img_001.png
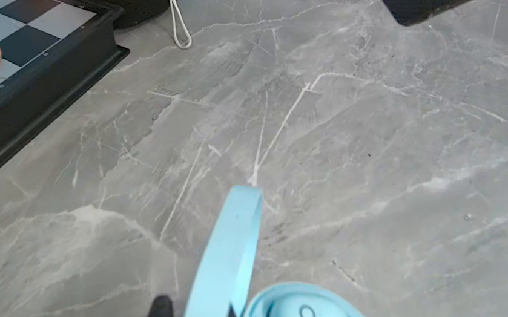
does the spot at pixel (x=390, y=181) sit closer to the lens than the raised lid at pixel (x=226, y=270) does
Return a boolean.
false
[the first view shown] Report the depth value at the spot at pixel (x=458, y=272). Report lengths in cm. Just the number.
23
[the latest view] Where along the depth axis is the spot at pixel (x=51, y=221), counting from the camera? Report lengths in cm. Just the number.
22
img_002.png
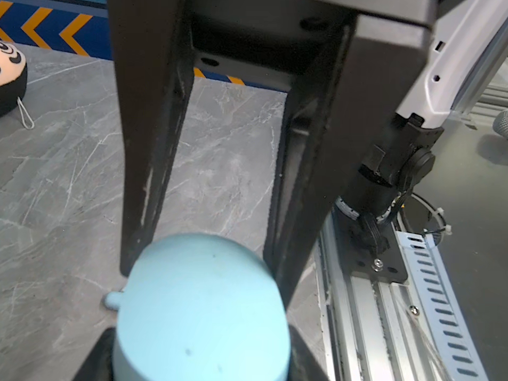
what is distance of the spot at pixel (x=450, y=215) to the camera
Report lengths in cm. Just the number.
53
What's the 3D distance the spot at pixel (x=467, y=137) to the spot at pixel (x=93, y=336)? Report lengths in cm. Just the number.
66
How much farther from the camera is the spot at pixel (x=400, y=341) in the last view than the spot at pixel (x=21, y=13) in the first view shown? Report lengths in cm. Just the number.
12
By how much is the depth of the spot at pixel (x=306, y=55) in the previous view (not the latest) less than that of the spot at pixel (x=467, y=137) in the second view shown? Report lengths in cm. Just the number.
35
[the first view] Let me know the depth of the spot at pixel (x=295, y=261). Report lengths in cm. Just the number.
22
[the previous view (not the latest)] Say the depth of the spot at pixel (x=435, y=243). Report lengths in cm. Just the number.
23
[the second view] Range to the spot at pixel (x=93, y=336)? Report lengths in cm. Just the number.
32
